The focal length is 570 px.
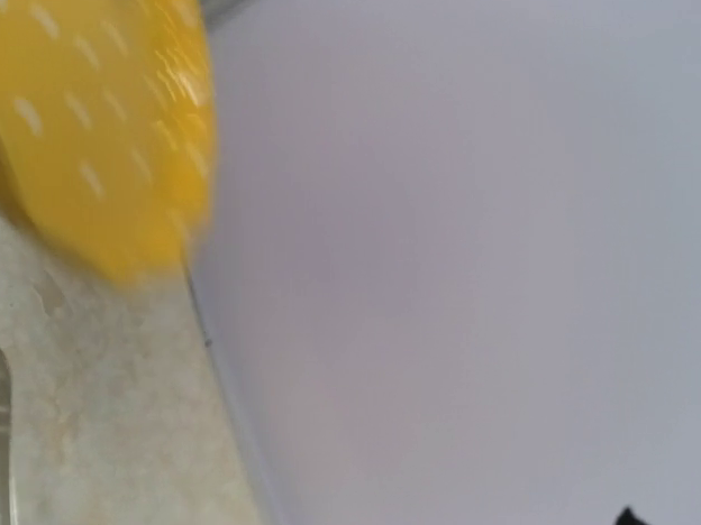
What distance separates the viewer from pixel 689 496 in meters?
0.436

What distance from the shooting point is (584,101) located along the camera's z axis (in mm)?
507

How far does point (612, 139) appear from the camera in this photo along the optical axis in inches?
19.44

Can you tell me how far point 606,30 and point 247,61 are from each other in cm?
39.7

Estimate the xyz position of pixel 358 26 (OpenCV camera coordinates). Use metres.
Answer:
(0.010, -0.259, 0.602)

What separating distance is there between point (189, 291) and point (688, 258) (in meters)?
0.503

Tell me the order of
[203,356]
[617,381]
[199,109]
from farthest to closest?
[203,356] → [617,381] → [199,109]

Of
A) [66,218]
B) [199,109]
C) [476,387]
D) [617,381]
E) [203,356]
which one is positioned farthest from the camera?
[203,356]

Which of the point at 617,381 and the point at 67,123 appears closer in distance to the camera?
the point at 67,123

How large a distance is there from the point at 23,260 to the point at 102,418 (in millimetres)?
144

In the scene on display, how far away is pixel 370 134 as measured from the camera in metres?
0.583

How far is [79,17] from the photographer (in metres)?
0.220

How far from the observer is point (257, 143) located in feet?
2.079

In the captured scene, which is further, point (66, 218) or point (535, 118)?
point (535, 118)

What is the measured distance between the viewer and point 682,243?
1.515 ft

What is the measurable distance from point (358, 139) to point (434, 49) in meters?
0.122

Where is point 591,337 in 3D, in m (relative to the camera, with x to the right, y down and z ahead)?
(0.213, 0.066, 0.484)

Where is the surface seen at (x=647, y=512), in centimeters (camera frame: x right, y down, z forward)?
(26.2, 22.0, 44.7)

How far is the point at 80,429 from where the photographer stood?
40.7cm

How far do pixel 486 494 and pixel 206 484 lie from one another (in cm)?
26.0

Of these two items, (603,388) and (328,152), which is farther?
(328,152)

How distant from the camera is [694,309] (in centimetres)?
45.2

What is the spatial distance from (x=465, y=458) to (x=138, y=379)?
30.8 cm
